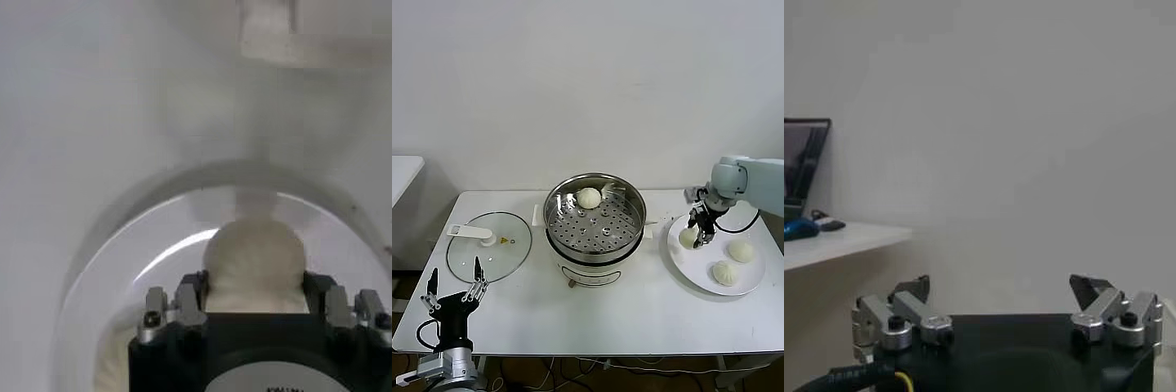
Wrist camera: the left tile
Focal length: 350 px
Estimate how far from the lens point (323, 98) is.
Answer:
323 mm
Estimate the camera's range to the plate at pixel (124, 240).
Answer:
302 mm
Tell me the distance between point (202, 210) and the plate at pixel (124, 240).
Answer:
70 mm
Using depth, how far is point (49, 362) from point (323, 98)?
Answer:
348 mm
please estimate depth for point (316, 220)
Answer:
303 mm
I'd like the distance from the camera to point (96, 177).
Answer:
327 mm
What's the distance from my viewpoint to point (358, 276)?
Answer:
310 mm
